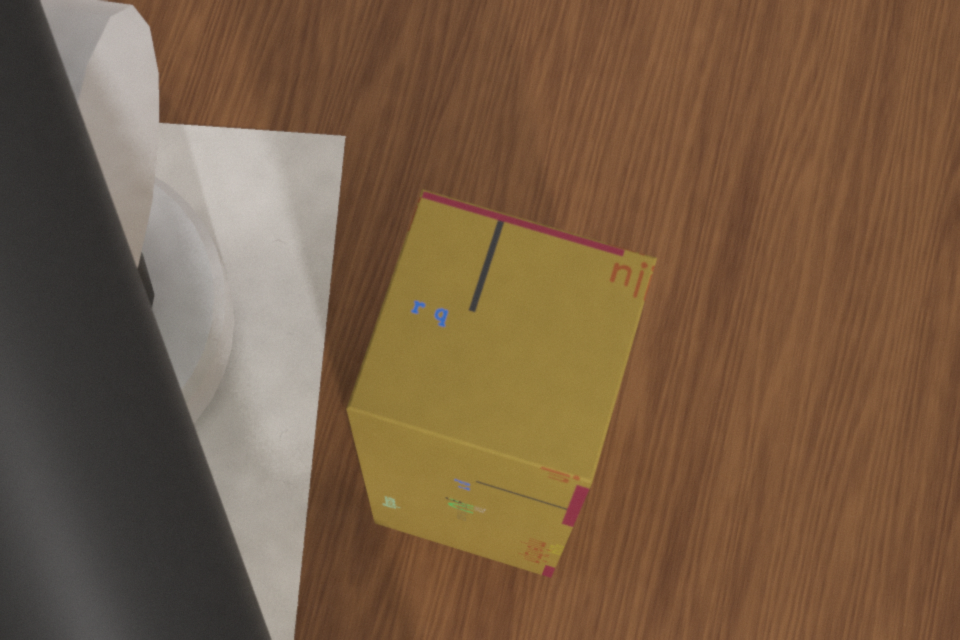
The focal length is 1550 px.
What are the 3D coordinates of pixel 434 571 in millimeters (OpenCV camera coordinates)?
(-19, 102, 631)

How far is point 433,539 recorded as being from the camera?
629 mm

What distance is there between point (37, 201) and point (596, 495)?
349 mm

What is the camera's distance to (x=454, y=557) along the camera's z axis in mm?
632

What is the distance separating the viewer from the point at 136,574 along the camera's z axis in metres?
0.368

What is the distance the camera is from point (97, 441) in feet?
1.169

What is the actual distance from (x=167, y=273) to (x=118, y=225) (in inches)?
10.22

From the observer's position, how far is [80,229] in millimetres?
352

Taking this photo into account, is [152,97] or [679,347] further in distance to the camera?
[679,347]

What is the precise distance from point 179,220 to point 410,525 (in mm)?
157

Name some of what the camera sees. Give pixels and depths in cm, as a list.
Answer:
- box (493, 380): 46.0 cm

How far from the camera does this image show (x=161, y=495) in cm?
37.2

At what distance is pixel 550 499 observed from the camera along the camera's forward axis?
1.605ft

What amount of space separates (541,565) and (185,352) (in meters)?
0.165

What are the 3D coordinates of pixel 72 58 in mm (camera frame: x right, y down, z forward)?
(-115, -74, 437)

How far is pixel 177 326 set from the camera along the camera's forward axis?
24.52 inches

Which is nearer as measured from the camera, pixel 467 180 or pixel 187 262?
pixel 187 262

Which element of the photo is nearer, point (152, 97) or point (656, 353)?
point (152, 97)
